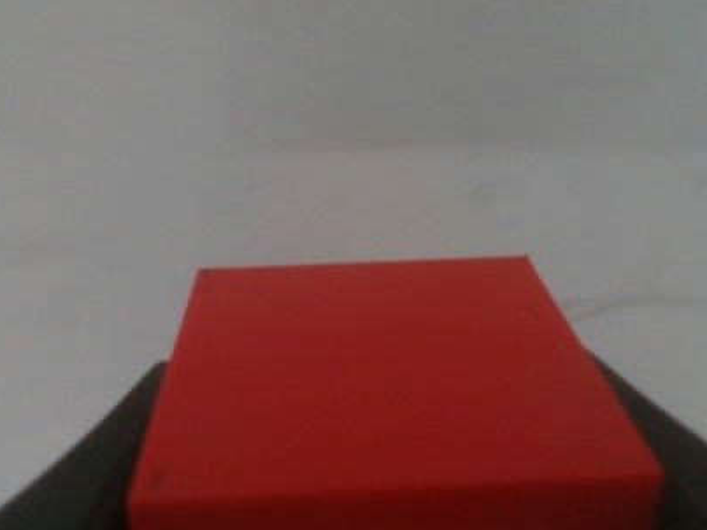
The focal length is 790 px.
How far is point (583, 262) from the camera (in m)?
0.183
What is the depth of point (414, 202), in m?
0.174
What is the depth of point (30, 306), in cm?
17.2
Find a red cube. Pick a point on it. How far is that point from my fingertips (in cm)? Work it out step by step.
Where the fingertips would meet: at (382, 423), depth ~ 11.9 cm
Red cube: at (385, 397), depth ~ 9.2 cm
Forward = object depth - fingertip depth = 9.2 - 11.9 = -2.7 cm
Right of the fingertips ~ -0.1 cm
Down from the fingertips ~ -1.0 cm
Straight-line distance = sqrt(forward**2 + right**2 + down**2) = sqrt((-2.7)**2 + (-0.1)**2 + (-1.0)**2) = 2.9 cm
